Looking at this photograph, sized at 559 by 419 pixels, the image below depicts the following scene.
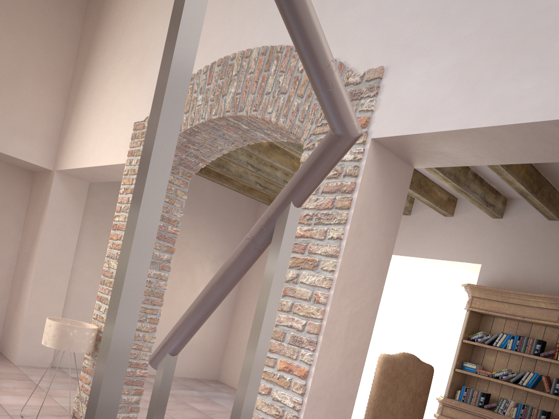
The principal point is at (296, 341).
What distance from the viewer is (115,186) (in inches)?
238

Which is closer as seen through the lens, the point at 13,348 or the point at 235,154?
the point at 235,154

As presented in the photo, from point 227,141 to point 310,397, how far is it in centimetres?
221

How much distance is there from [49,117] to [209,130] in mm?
2973

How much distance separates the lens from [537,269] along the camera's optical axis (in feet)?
15.0

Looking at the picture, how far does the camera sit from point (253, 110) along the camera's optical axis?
3.01 metres

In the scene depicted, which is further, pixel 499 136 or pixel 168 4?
pixel 168 4

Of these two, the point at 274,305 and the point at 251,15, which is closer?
the point at 274,305

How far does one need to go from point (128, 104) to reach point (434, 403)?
20.8 feet

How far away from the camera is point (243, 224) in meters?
7.46

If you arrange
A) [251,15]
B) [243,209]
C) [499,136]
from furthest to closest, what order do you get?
1. [243,209]
2. [251,15]
3. [499,136]

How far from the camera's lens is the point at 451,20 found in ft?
6.93

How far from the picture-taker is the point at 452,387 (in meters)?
4.72

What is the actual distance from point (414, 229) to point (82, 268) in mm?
3949

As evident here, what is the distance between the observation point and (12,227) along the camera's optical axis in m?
5.99

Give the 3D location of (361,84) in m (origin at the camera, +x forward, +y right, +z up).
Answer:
(2.42, 0.32, 1.26)

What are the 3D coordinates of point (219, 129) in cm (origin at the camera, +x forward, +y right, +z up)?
(348, -54, 149)

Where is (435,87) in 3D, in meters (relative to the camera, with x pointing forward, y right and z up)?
(2.13, 0.60, 1.10)

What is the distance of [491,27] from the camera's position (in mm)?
1979

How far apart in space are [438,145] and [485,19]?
0.49 metres

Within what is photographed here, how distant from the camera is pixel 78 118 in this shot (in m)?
5.18

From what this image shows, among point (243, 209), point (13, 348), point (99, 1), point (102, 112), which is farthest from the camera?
point (243, 209)

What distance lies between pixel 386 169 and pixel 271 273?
176cm
